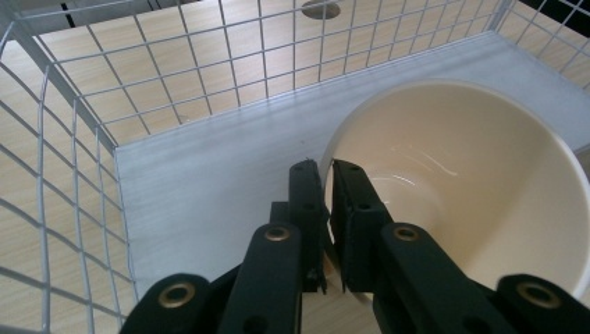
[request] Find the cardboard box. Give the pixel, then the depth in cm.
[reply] No cardboard box in view, so I can't say.
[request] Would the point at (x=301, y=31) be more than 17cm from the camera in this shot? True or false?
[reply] true
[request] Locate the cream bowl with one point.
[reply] (x=472, y=181)
